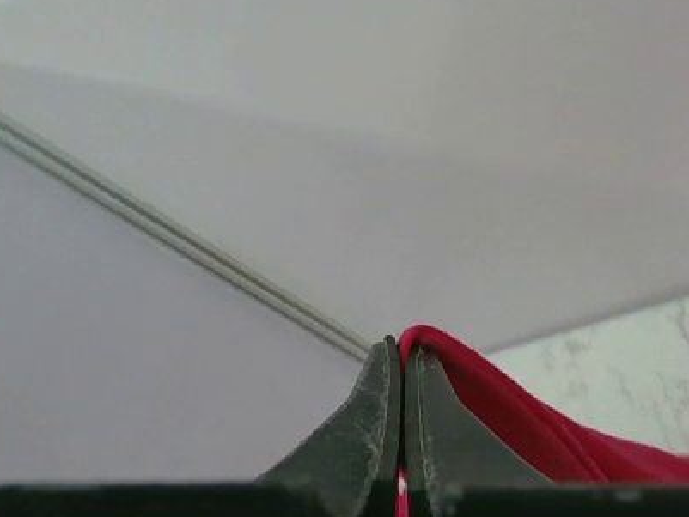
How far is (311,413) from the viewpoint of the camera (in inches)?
41.94

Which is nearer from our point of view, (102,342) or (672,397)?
(672,397)

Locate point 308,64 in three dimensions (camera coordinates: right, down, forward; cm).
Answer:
(-3.5, -19.5, 68.3)

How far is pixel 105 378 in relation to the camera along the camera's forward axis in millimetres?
909

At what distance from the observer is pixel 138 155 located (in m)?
0.890

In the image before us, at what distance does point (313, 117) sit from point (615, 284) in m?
0.422

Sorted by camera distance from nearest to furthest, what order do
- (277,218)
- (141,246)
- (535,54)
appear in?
(535,54)
(277,218)
(141,246)

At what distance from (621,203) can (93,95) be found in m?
0.618

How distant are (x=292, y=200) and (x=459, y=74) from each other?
1.017ft

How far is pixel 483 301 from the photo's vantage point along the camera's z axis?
0.933m

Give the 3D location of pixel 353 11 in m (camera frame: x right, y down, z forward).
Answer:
(0.009, -0.226, 0.616)

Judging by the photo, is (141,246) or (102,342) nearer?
(102,342)

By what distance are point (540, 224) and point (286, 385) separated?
49.0cm

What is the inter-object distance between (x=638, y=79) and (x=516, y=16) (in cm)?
12.4

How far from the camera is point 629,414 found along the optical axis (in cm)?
75.9

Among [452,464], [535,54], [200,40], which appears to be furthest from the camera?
[200,40]

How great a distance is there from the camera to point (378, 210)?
32.91 inches

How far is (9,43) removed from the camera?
0.792m

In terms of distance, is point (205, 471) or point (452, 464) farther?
point (205, 471)

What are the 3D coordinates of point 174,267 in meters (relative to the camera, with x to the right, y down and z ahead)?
(-0.245, 0.013, 1.008)

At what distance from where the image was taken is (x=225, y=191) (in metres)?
0.898

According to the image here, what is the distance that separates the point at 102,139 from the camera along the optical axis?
34.84 inches

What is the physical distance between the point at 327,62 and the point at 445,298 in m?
0.409
